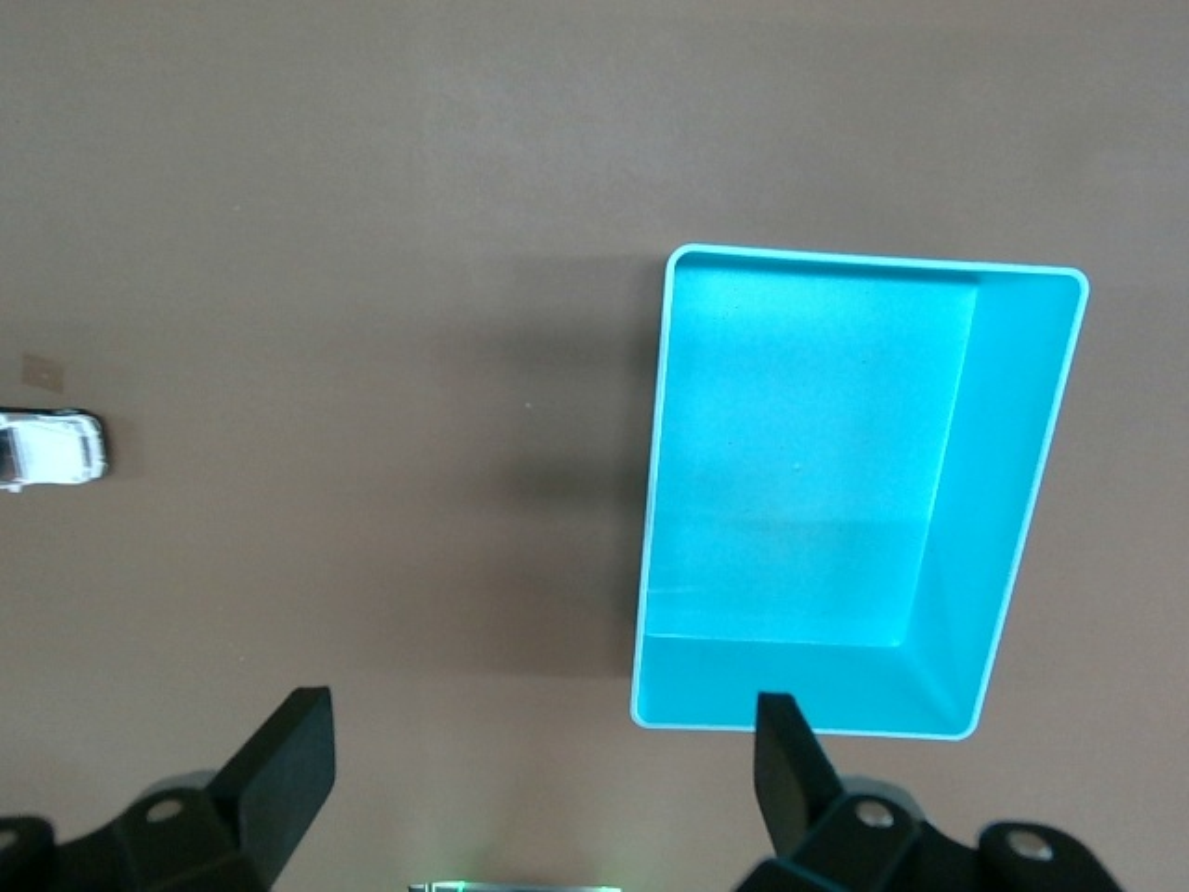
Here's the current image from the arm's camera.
> Do you know how wide the bin is (millimeters)? Leave out the unit.
251
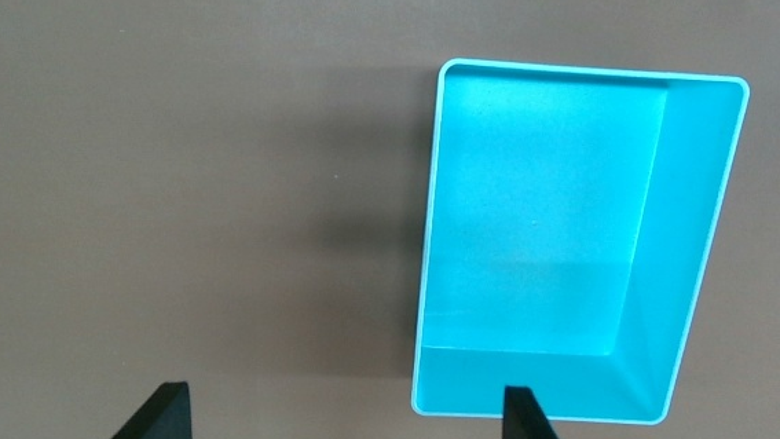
> Do you know how wide the plain cyan bin is (millimeters)? Leave out the unit.
251
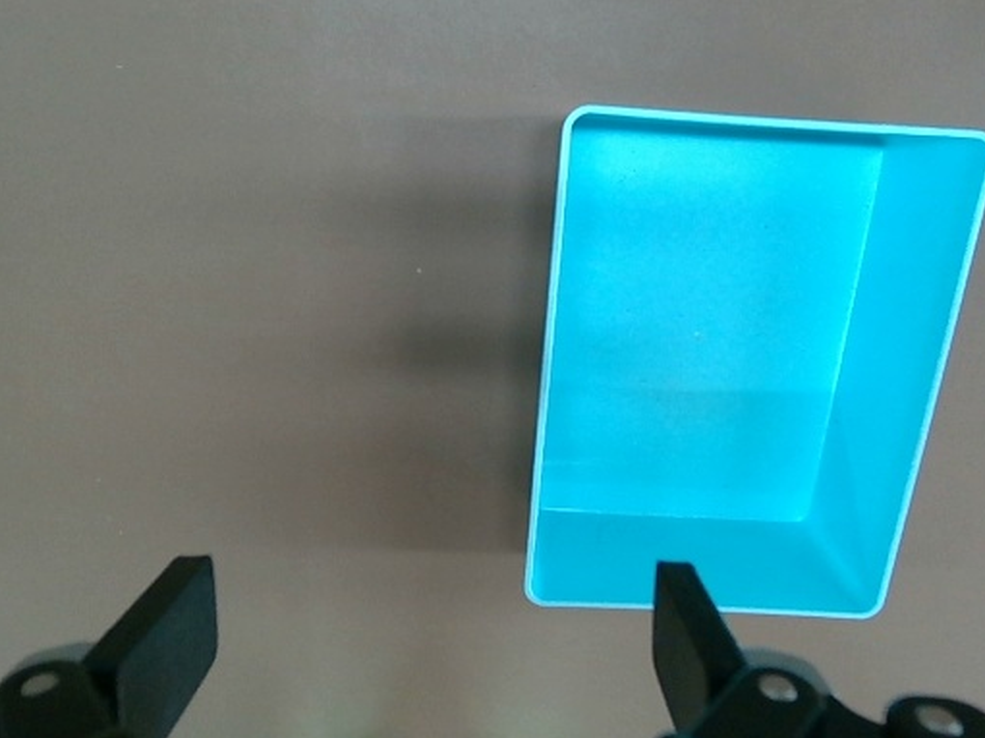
> Do you know how wide the empty bin is (millimeters)? Leave out the unit.
252
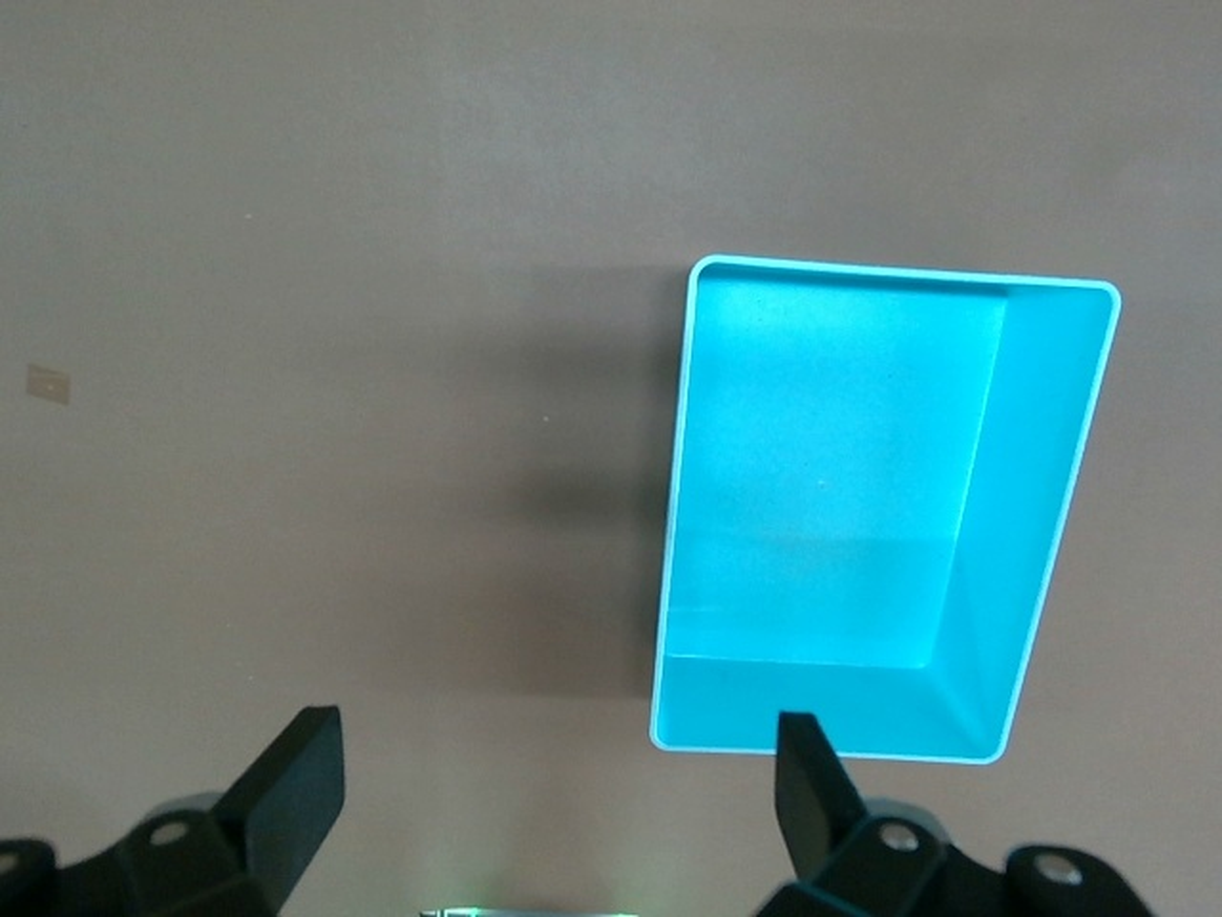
> Do you know how wide the cyan bin is (millimeters)? Leave out the unit.
254
